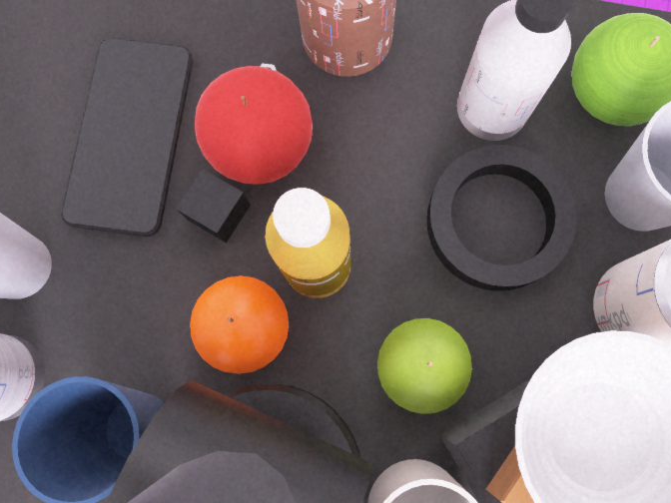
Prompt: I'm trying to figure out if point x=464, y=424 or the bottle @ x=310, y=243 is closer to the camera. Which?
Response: bottle @ x=310, y=243

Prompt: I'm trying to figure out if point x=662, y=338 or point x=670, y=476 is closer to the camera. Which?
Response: point x=670, y=476

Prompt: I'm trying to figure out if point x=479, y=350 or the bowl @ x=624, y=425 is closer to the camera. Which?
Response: bowl @ x=624, y=425

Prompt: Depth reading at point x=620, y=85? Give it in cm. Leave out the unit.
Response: 45.2

